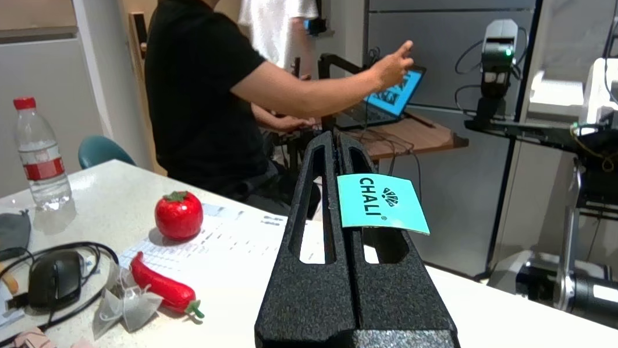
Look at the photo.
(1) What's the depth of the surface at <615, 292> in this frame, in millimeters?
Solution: 982 millimeters from the camera.
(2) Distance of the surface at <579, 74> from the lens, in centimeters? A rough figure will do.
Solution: About 173 centimeters from the camera.
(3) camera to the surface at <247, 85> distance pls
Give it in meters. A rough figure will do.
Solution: Depth: 0.87 meters.
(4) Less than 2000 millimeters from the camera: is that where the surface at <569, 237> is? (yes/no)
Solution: yes
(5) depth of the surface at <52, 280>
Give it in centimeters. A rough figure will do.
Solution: About 49 centimeters from the camera.
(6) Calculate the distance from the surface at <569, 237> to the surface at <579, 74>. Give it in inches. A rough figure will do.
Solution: Roughly 40 inches in a straight line.
